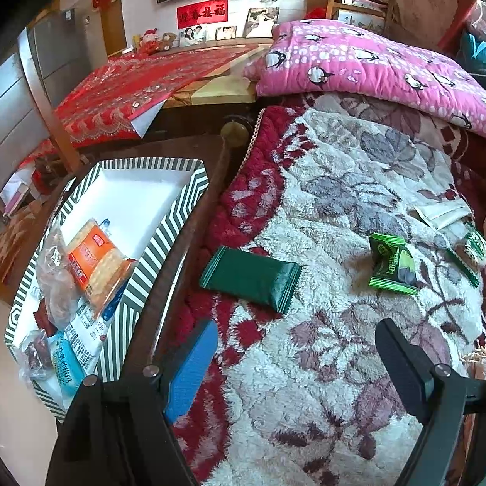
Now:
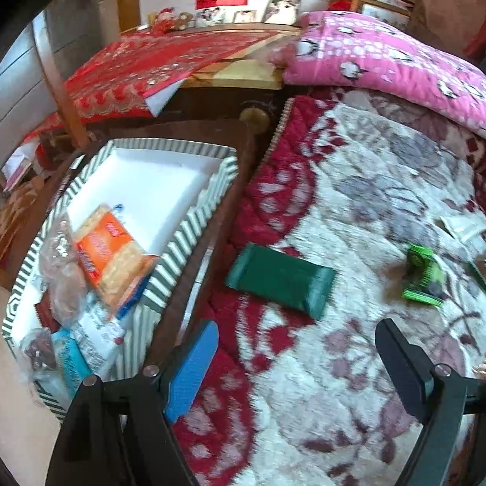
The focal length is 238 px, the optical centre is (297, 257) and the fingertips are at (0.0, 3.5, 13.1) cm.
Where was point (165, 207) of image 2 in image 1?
[146, 219]
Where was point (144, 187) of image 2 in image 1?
[128, 202]
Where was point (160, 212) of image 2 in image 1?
[141, 223]
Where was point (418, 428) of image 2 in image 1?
[400, 422]
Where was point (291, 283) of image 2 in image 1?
[258, 280]
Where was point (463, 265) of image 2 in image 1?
[441, 252]
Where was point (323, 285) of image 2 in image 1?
[288, 279]
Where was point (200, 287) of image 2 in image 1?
[176, 288]
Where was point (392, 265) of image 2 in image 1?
[360, 257]
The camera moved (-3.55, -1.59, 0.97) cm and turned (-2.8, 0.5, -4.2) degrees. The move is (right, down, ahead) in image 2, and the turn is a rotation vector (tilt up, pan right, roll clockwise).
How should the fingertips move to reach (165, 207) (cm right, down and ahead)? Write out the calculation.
In image 1: (146, 219)
Lens distortion: too large to triangulate
Depth by eye ≈ 23.1 cm
Right of the camera ≈ -14.7 cm
Down from the camera ≈ -5.5 cm
From the fingertips = (right, down, depth) - fingertips = (-14.7, -5.5, 23.1) - (0.0, 3.5, 13.1) = (-14.7, -9.0, 10.0) cm
Between the fingers? no
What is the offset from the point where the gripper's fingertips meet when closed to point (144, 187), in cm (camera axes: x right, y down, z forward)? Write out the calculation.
In image 1: (128, 202)
Lens distortion: too large to triangulate
Depth by eye ≈ 24.2 cm
Right of the camera ≈ -19.1 cm
Down from the camera ≈ -8.7 cm
From the fingertips = (right, down, depth) - fingertips = (-19.1, -8.7, 24.2) - (0.0, 3.5, 13.1) = (-19.1, -12.2, 11.1) cm
Between the fingers? no
